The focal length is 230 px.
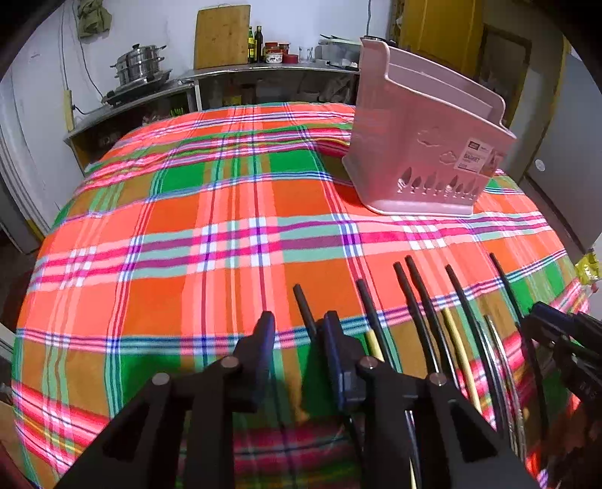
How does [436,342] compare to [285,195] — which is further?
[285,195]

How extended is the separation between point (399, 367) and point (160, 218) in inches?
7.94

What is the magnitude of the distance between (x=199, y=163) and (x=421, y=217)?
225mm

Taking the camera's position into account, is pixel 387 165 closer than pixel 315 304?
No

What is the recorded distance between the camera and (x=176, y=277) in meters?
0.134

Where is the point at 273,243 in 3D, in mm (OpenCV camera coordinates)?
(-16, -10, 155)

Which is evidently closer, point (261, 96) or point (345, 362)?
point (345, 362)

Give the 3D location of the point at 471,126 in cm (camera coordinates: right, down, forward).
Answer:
(13.1, -10.0, 11.5)

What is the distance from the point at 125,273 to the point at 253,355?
0.121 m

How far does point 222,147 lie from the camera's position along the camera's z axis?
0.771 feet

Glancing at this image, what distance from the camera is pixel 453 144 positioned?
13.3cm

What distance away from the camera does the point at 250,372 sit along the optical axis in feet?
0.239

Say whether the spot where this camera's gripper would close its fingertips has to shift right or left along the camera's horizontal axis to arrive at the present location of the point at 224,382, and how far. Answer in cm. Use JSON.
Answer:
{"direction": "left", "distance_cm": 2.4}

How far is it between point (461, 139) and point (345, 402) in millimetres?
189

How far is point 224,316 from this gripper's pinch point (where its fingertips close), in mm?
42

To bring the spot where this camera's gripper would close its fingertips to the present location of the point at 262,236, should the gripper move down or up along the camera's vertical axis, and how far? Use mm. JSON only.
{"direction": "up", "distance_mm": 50}

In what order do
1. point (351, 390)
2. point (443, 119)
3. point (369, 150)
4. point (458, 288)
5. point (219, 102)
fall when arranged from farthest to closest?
point (219, 102) → point (369, 150) → point (458, 288) → point (443, 119) → point (351, 390)

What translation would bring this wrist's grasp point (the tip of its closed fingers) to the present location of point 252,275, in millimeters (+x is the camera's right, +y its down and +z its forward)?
(-27, -24, 9)

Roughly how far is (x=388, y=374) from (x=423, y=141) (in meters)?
0.153

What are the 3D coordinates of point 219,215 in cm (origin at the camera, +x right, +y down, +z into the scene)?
(-5.9, -3.3, 16.8)

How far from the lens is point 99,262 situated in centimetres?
13.6

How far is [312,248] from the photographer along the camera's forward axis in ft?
0.511

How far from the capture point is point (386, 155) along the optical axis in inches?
5.97

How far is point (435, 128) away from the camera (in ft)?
0.403

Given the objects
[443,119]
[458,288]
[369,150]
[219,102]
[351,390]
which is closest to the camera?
[351,390]

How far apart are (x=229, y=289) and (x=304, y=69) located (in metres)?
1.149

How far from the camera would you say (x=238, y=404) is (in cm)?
6.1
